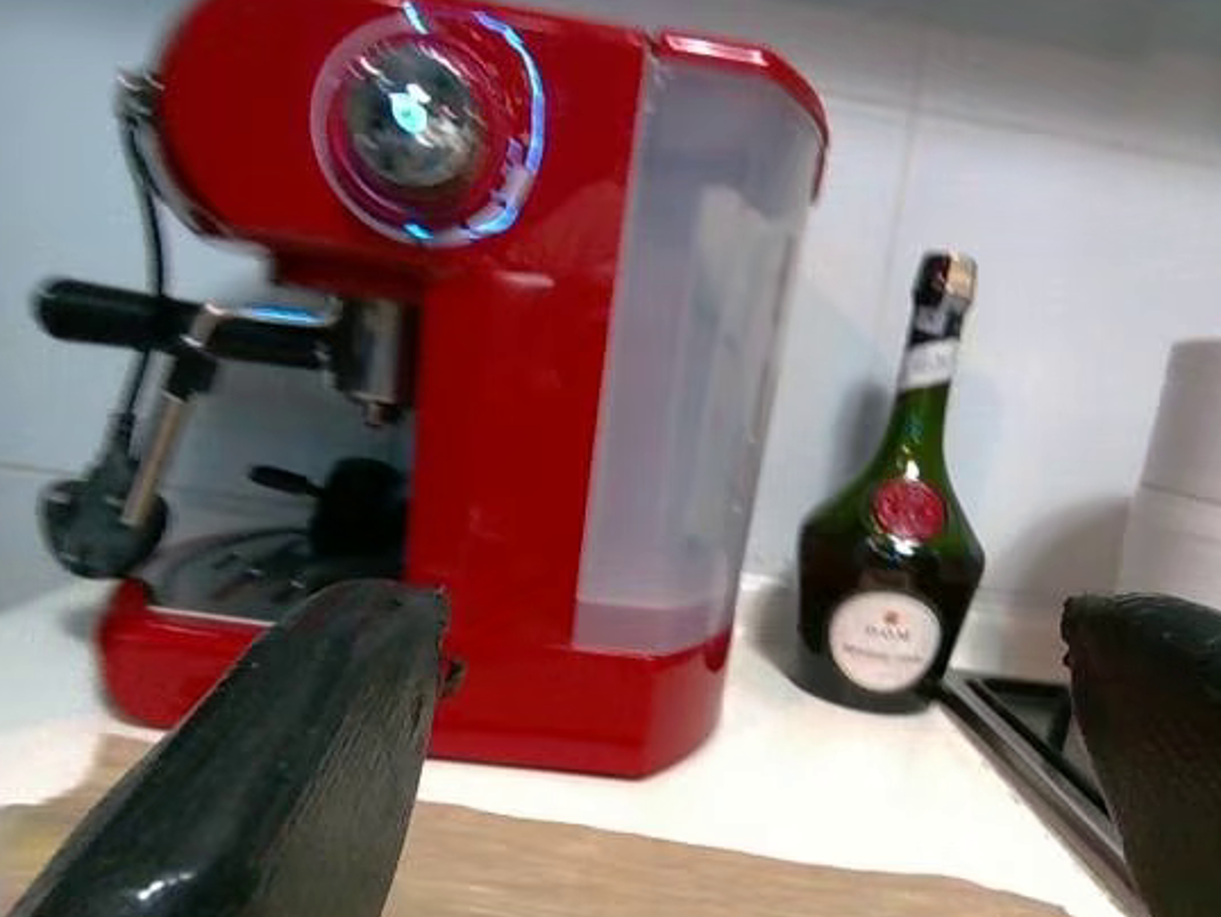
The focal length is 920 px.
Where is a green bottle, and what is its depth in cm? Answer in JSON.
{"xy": [893, 557], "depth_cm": 47.7}
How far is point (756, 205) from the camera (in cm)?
34.4
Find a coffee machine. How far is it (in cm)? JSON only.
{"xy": [534, 214], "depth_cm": 32.3}
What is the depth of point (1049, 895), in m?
0.330
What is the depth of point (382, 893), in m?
0.083
